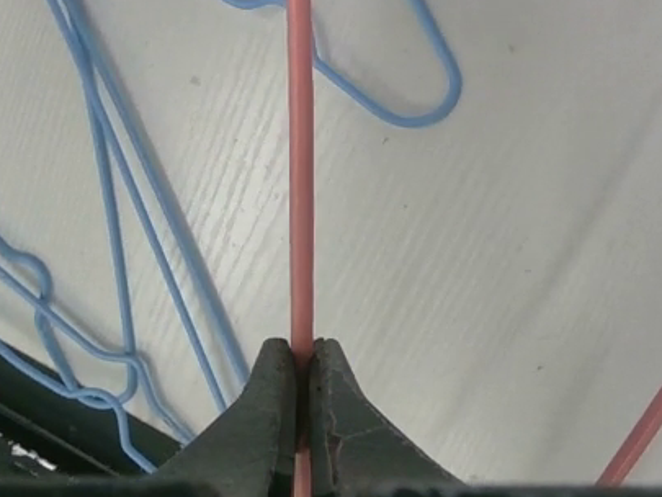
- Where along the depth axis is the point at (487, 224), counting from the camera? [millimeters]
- Around 277 mm.
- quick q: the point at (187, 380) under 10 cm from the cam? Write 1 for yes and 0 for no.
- 0
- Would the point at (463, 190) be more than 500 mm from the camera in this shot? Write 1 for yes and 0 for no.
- 0
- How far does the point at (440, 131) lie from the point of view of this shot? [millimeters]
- Around 277 mm.
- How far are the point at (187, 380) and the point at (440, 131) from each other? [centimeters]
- Around 15.4 cm.
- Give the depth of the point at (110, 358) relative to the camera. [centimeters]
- Around 31.9 cm.
